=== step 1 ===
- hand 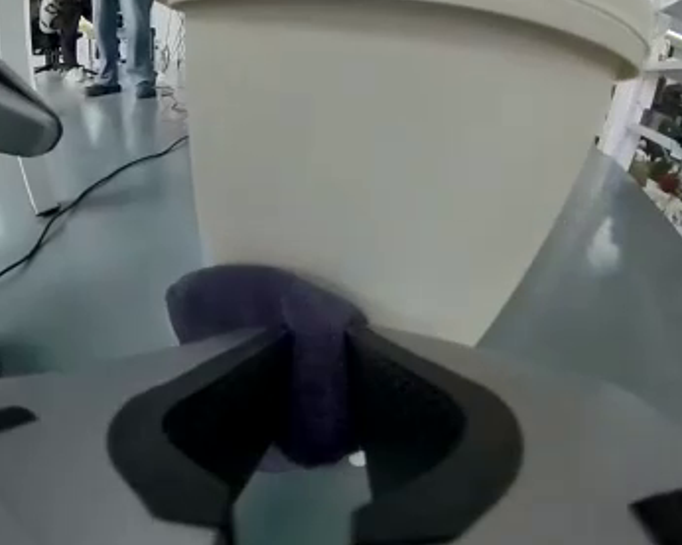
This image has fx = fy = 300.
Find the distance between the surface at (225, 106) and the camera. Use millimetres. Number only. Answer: 102
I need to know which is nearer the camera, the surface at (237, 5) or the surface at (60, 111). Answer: surface at (237, 5)
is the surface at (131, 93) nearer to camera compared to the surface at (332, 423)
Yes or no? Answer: No.
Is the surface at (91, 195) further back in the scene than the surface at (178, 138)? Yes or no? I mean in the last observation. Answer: No.
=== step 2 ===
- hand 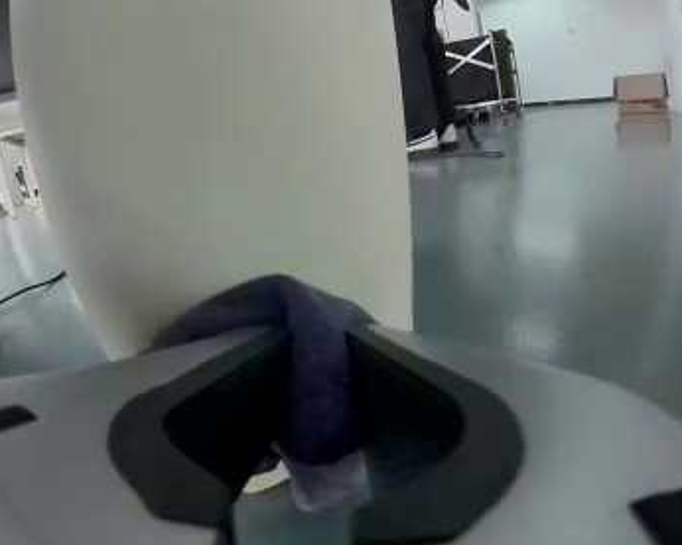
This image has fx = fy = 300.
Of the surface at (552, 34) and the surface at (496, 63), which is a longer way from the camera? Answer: surface at (552, 34)
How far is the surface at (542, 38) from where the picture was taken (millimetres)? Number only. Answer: 3304
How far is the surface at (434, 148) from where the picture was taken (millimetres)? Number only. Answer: 1235
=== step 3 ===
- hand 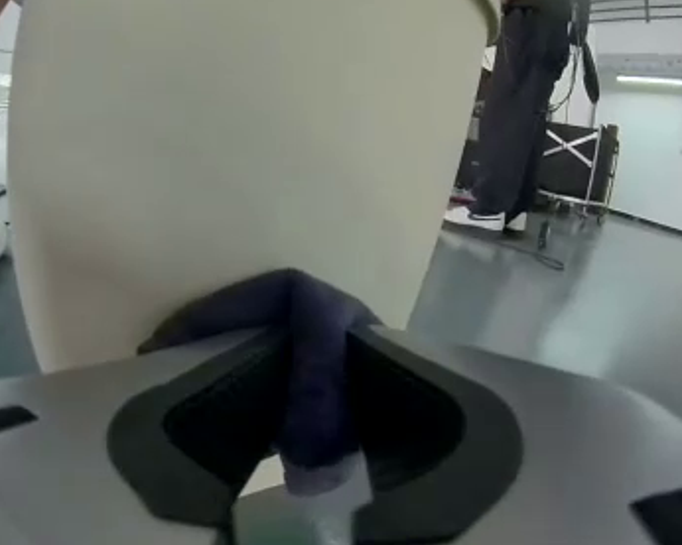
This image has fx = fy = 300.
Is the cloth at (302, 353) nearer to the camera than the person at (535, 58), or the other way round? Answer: cloth
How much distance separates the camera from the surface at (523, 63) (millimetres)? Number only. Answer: 851
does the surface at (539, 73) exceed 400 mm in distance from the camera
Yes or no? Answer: Yes.
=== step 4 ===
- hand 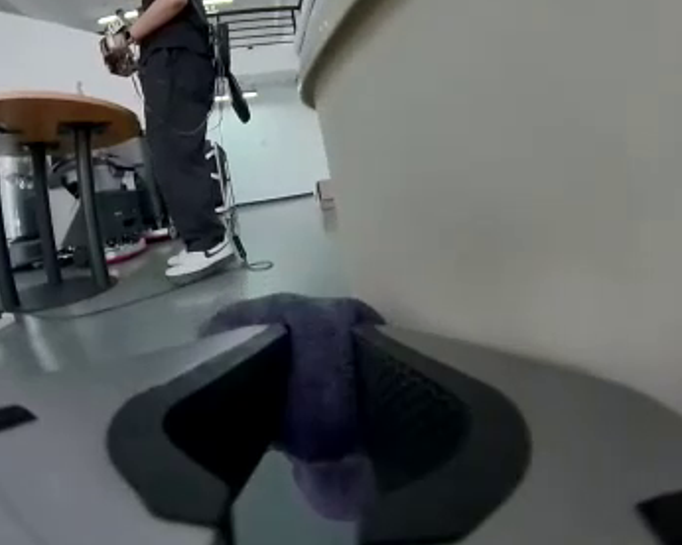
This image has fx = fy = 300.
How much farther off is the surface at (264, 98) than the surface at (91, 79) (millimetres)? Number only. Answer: 2597
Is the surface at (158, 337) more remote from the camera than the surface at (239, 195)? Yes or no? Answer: No.
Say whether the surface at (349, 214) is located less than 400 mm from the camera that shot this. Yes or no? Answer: Yes.
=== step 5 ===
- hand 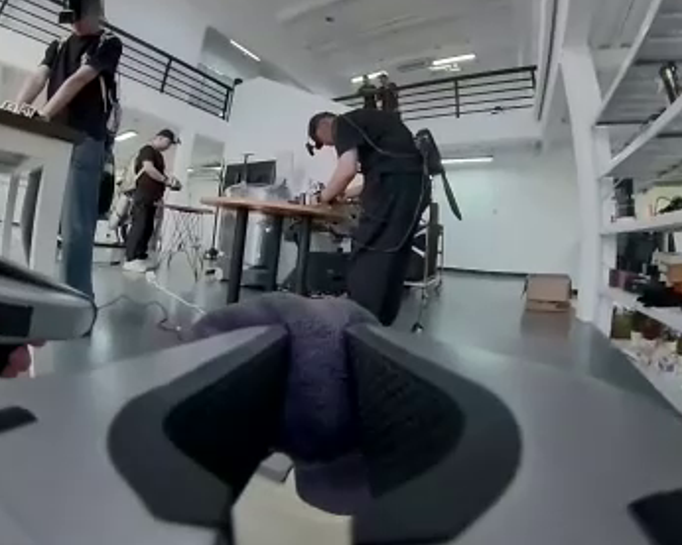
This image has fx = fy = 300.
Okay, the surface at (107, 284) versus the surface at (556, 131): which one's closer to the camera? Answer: surface at (107, 284)
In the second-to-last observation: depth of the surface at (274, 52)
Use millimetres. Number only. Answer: 3864
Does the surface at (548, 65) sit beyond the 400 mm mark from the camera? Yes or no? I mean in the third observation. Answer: Yes.
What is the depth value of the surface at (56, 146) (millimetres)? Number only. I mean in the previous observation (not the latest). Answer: 1022
